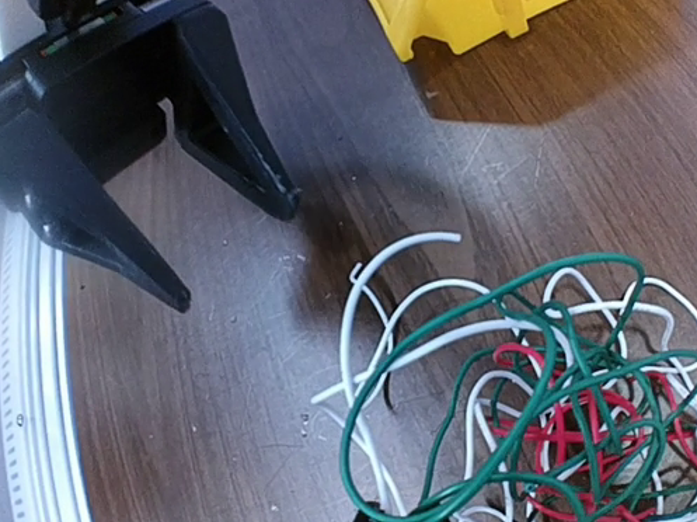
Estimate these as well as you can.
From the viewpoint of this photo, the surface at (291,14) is 29.0 centimetres away.
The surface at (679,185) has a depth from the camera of 15.0 centimetres.
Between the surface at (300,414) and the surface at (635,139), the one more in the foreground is the surface at (635,139).
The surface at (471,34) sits 20.1 centimetres from the camera.
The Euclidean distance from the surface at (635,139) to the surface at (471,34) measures 9.0 centimetres.
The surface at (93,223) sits 12.5 centimetres from the camera.
